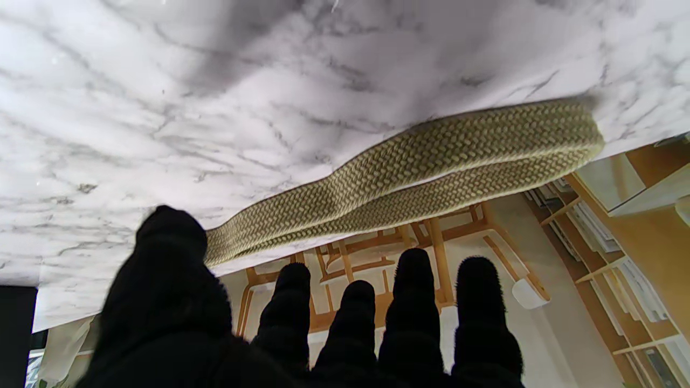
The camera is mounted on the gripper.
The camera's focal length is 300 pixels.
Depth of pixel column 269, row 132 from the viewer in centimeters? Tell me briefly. Pixel column 269, row 132 is at a depth of 15.9cm.
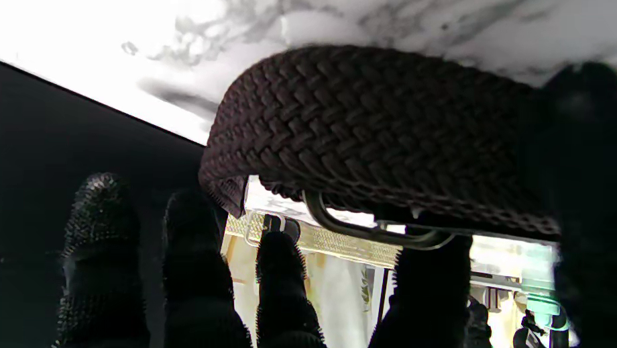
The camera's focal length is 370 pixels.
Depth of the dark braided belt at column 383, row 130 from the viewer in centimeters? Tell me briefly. The dark braided belt at column 383, row 130 is at a depth of 7.6cm.
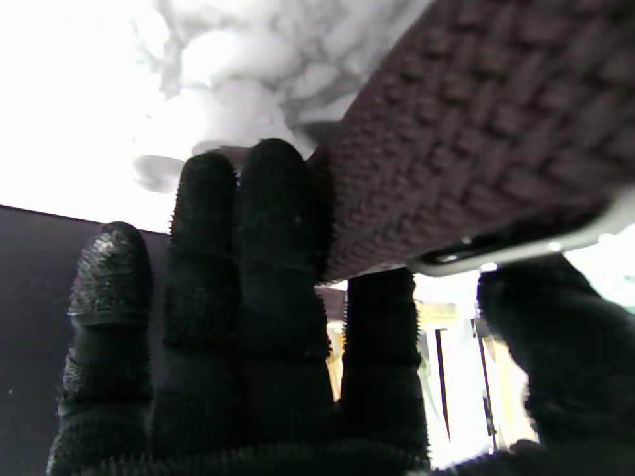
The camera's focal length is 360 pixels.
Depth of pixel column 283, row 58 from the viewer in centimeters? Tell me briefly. Pixel column 283, row 58 is at a depth of 7.1cm.
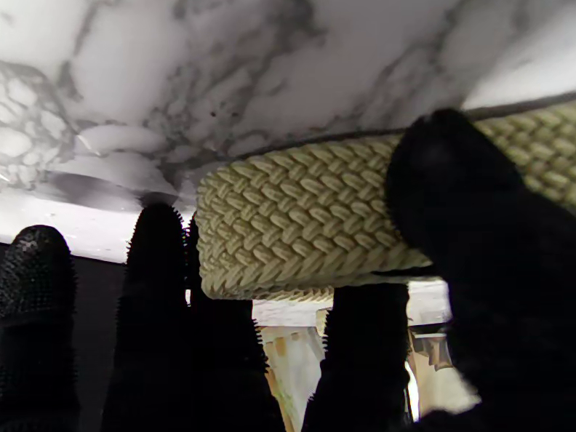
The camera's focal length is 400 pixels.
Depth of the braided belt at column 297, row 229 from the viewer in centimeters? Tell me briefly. The braided belt at column 297, row 229 is at a depth of 8.9cm.
